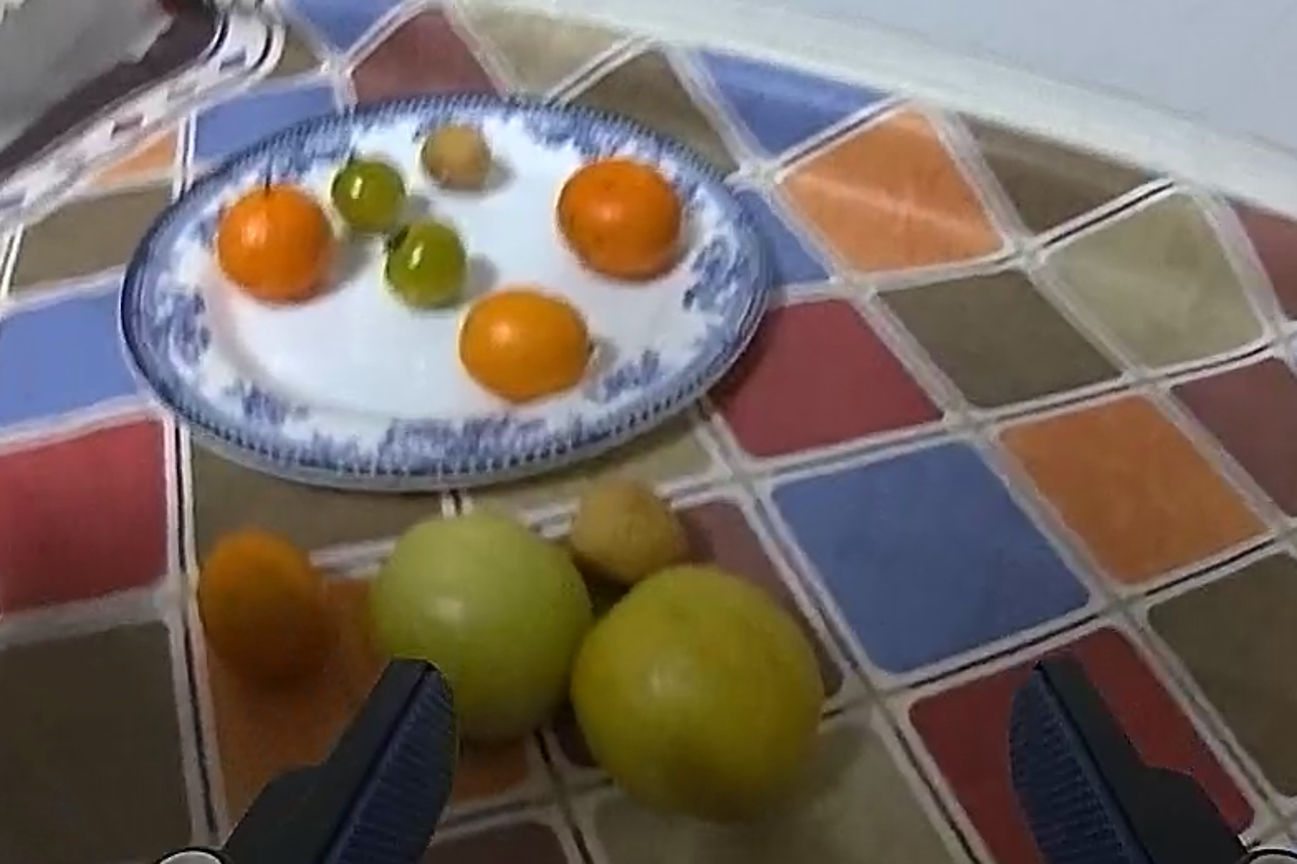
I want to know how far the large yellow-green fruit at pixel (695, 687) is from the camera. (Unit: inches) approximately 7.2 inches
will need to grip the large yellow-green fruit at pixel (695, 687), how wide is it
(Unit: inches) approximately 1.9 inches
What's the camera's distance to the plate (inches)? approximately 11.4 inches
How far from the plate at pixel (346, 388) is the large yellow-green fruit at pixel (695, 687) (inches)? approximately 6.3 inches
